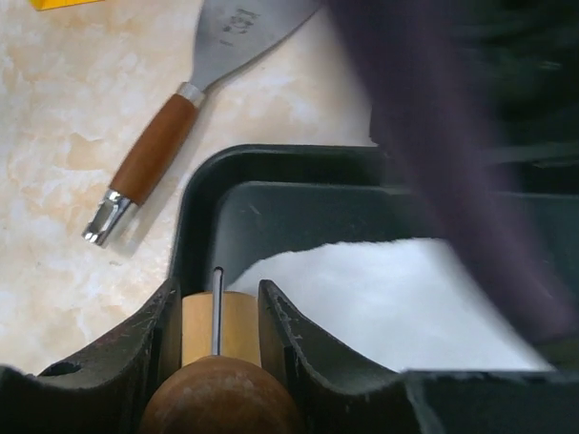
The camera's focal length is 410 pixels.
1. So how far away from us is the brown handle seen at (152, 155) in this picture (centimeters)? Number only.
26.7
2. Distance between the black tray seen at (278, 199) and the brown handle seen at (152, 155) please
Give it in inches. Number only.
3.4
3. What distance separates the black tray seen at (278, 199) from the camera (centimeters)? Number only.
25.9
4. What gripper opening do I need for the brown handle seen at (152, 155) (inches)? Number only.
1.0
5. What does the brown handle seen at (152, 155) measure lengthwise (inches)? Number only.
3.0
